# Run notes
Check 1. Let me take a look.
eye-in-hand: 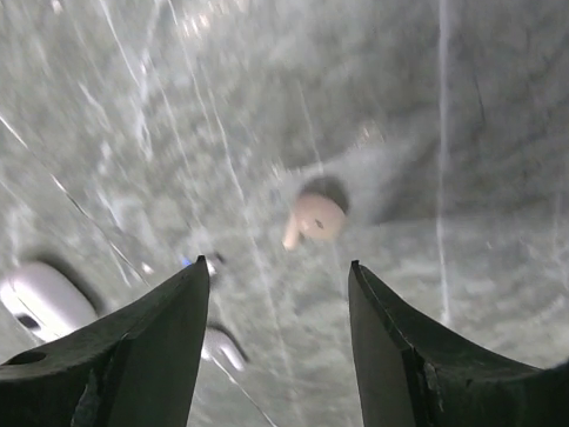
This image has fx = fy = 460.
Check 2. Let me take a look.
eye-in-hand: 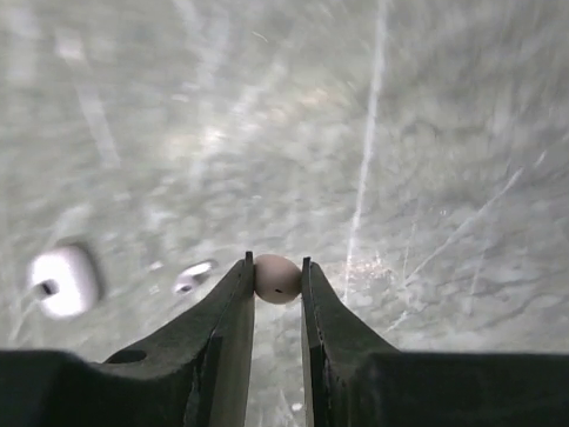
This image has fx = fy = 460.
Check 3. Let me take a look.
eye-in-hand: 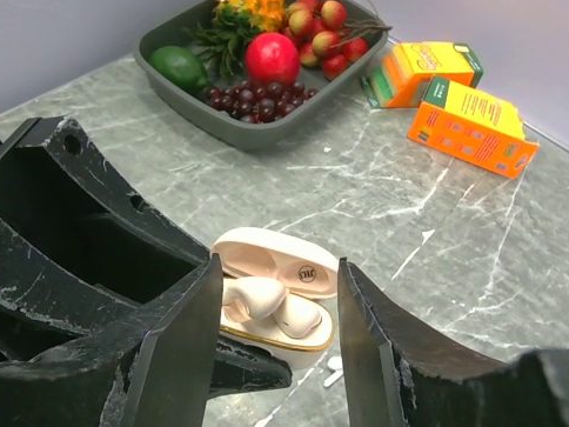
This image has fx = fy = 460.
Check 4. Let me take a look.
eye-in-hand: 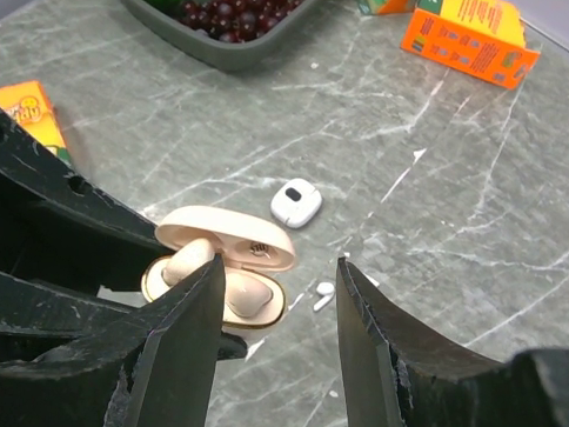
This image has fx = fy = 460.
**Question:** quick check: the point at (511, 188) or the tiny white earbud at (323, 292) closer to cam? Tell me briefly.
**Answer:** The tiny white earbud at (323, 292), by the look of it.

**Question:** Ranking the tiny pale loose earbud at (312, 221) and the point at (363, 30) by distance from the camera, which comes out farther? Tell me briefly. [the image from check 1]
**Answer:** The tiny pale loose earbud at (312, 221) is the farther one.

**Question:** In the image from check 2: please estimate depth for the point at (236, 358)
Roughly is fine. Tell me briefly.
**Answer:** 9 centimetres or so.

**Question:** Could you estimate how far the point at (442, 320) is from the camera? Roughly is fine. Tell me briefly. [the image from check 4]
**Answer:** Close to 48 centimetres.

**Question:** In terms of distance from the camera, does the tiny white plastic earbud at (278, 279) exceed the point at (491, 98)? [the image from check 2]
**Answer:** no

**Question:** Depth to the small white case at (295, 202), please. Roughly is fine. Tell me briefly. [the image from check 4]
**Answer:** Roughly 49 centimetres.

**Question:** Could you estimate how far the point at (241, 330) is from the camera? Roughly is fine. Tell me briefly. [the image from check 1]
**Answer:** 23 centimetres from the camera.

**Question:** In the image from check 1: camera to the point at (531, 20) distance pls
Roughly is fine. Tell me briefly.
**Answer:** Somewhere near 11 centimetres.

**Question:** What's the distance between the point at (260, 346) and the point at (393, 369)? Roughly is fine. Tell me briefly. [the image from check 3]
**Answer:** Somewhere around 11 centimetres.

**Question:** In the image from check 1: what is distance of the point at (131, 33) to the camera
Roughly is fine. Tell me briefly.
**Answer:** That's 15 centimetres.

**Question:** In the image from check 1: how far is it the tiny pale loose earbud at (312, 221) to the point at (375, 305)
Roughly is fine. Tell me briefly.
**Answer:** Roughly 7 centimetres in a straight line.

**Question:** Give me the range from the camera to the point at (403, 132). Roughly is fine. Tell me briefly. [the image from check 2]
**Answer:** The depth is 26 centimetres.

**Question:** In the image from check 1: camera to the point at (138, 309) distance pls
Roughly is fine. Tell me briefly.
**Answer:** Its depth is about 10 centimetres.

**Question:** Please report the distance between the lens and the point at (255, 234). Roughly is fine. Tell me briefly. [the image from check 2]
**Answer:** Somewhere near 31 centimetres.

